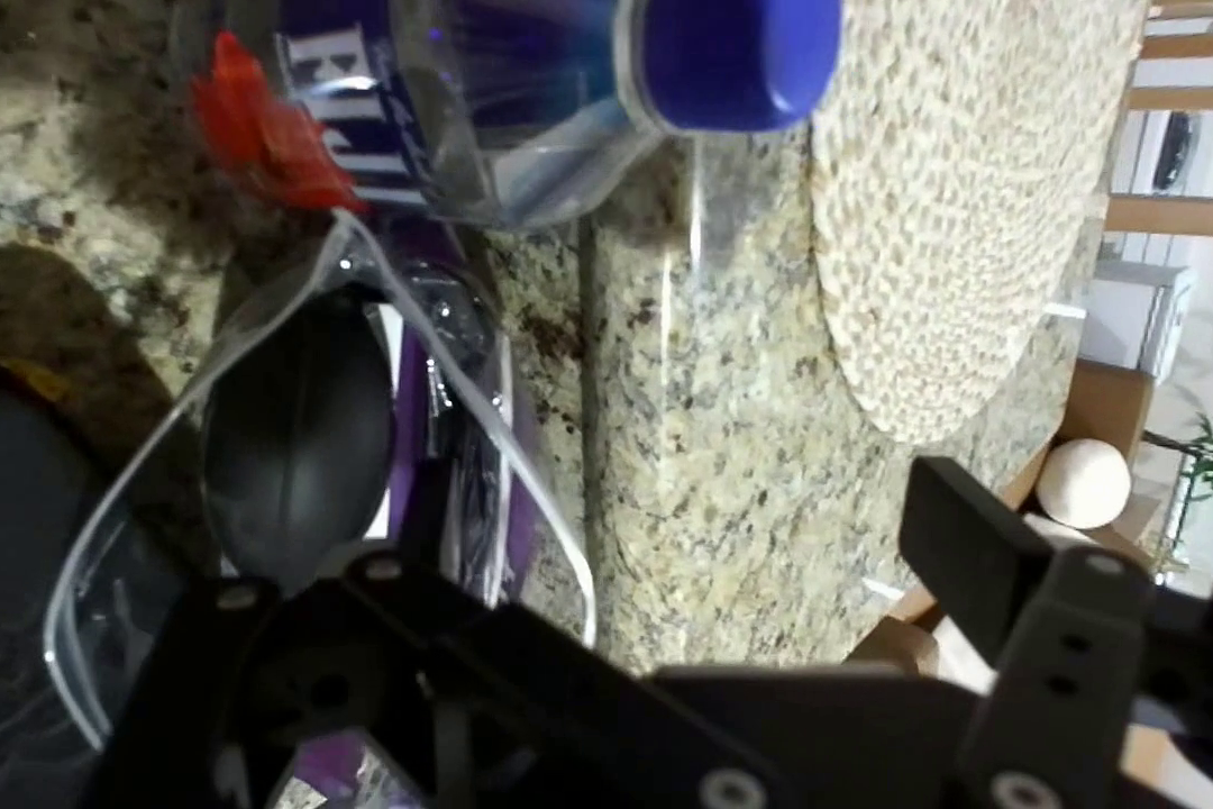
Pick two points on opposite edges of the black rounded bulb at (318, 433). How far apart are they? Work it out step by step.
True span ~ 6.2 cm
Opposite edges: (211, 527), (390, 371)
Apparent span = sqrt((390 - 211)**2 + (527 - 371)**2) = 237 px
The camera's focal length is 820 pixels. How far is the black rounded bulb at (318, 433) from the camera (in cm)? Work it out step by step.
Distance = focal length * true span / apparent span = 820 * 6.2 / 237 = 21.5 cm
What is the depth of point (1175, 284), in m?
2.71
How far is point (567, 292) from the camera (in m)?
0.28
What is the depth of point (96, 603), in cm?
19.5
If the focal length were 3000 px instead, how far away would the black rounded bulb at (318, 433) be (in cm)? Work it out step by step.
Distance = focal length * true span / apparent span = 3000 * 6.2 / 237 = 78.5 cm
